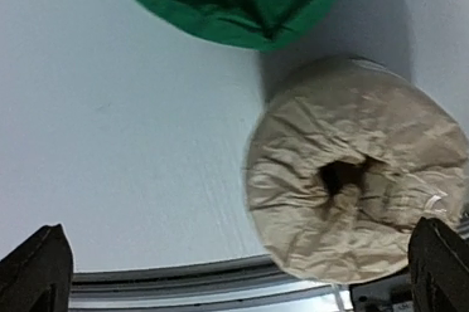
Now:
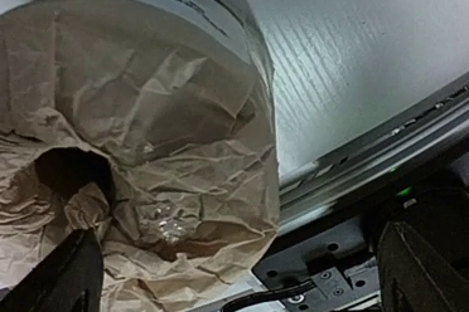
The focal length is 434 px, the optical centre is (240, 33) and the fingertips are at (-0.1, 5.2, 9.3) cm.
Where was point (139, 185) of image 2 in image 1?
[404, 184]
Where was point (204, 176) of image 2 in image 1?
[438, 186]
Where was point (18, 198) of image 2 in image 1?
[314, 183]
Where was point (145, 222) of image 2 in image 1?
[393, 208]
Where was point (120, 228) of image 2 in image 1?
[365, 213]
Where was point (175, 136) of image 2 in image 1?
[431, 161]
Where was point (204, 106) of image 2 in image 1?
[447, 149]
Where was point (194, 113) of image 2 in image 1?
[442, 152]
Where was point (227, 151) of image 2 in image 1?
[453, 173]
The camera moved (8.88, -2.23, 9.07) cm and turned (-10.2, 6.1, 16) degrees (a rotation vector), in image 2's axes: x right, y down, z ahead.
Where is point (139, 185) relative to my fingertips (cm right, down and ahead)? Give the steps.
Same point in image 1: (404, 184)
Lens distortion: too large to triangulate
Estimated depth ≈ 9.9 cm
Right of the camera ≈ -2.5 cm
Down from the camera ≈ 3.7 cm
From the fingertips = (right, down, depth) - fingertips = (-2.5, 3.7, 9.9) - (-0.1, 5.2, 9.3) = (-2.4, -1.5, 0.6) cm
Is that point where the fingertips would close? maybe
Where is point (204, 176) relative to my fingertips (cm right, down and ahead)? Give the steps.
Same point in image 1: (438, 186)
Lens distortion: too large to triangulate
Estimated depth ≈ 9.8 cm
Right of the camera ≈ -0.8 cm
Down from the camera ≈ 3.4 cm
From the fingertips = (right, down, depth) - fingertips = (-0.8, 3.4, 9.8) - (-0.1, 5.2, 9.3) = (-0.7, -1.8, 0.5) cm
Is that point where the fingertips would close? maybe
